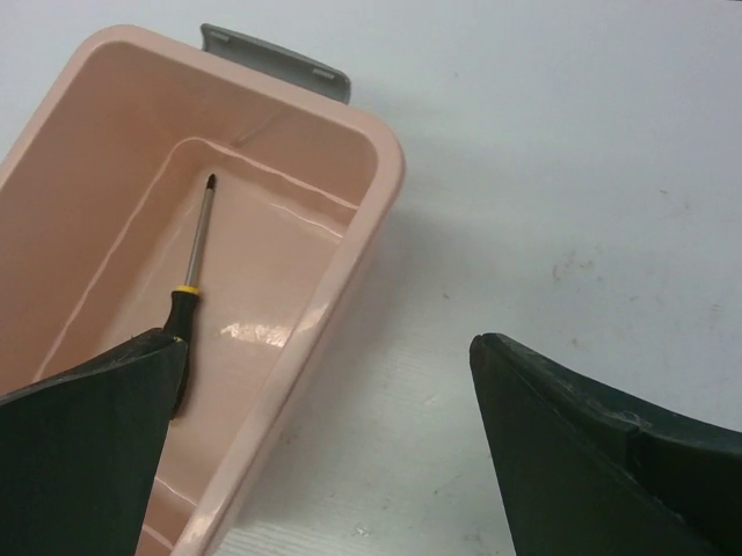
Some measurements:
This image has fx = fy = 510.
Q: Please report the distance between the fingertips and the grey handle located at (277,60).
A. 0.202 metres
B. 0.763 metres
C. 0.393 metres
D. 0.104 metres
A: A
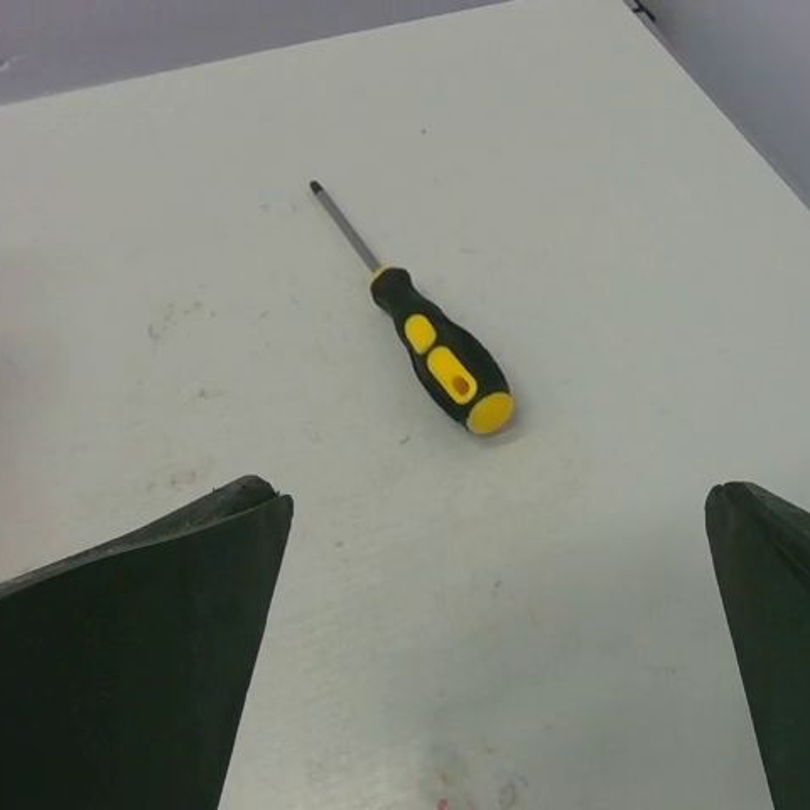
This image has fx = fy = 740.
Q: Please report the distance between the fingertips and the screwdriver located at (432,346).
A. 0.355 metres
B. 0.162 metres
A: B
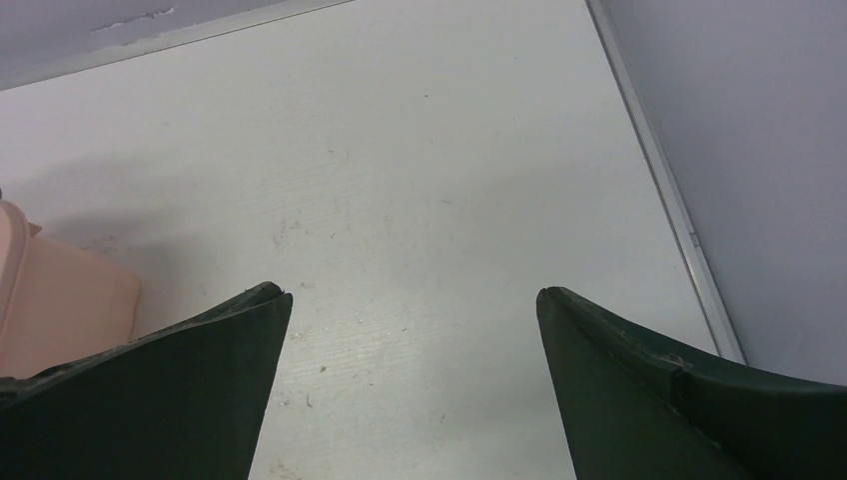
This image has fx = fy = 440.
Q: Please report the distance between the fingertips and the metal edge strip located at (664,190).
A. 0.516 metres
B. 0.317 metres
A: B
